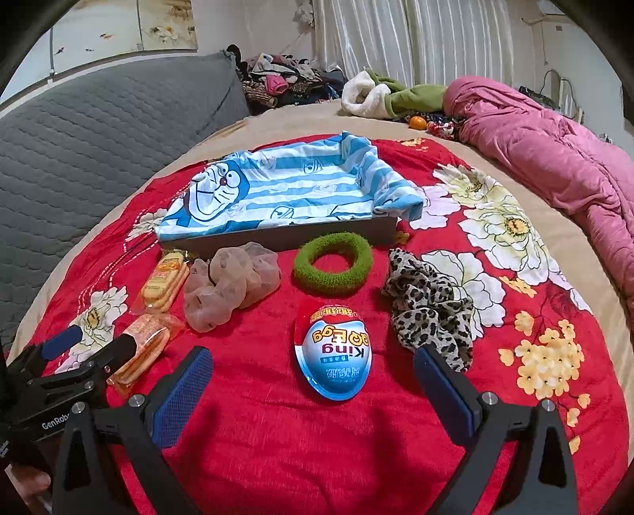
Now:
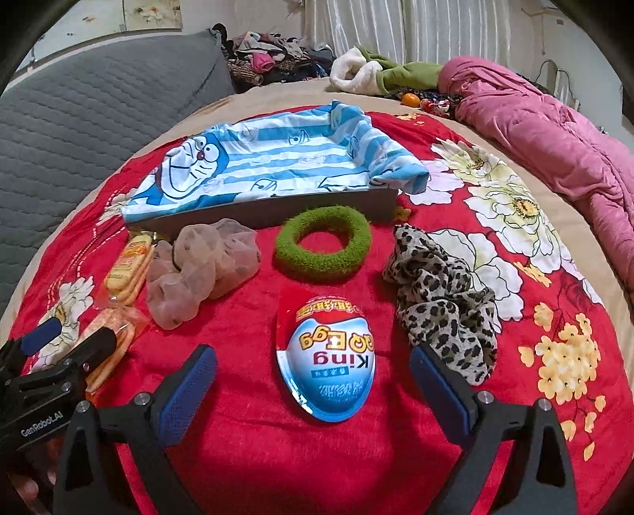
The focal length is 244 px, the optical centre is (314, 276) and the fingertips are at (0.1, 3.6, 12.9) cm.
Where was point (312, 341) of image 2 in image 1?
[321, 336]
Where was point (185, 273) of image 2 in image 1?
[220, 286]
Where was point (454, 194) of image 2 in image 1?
[450, 218]
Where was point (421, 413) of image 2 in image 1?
[409, 400]
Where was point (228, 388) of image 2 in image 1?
[253, 377]
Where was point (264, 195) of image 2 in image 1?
[283, 222]
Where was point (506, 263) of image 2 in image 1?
[491, 277]
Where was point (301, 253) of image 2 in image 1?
[315, 272]
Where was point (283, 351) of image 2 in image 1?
[299, 346]
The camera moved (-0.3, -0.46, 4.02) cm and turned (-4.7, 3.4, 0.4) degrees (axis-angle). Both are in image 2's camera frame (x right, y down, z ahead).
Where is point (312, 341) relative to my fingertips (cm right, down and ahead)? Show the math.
In image 1: (321, 336)
Lens distortion: small
Without the rotation = (321, 336) rotated by (4.7, -3.4, -0.4) degrees = (307, 315)
Disparity in y = 315 − 341 = -26 px
Pixels from centre = 315 − 276 = 39 px
Depth = (focal length × move down − pixels from centre × move ahead) ÷ disparity = (244 × (-0.46) − 39 × 4.02) ÷ (-26) = (-112.24 − 156.78) ÷ (-26) = -269.02 ÷ (-26) = 10.3 cm
Right of the camera = (x − centre x) × depth ÷ focal length = (312 − 314) × 10.3 ÷ 244 = -0.1 cm
Down from the camera = (y − centre y) × depth ÷ focal length = (341 − 276) × 10.3 ÷ 244 = 2.7 cm
From the fingertips = (right, down, depth) − fingertips = (-0.1, 2.7, 10.3) − (0.1, 3.6, 12.9) = (-0.2, -0.9, -2.6) cm
Between the fingers? maybe
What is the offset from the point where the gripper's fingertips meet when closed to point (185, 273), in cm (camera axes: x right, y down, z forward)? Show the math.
In image 1: (220, 286)
Lens distortion: too large to triangulate
Depth ≈ 14.3 cm
Right of the camera ≈ -8.4 cm
Down from the camera ≈ -0.2 cm
From the fingertips = (right, down, depth) − fingertips = (-8.4, -0.2, 14.3) − (0.1, 3.6, 12.9) = (-8.5, -3.8, 1.4) cm
Between the fingers? no
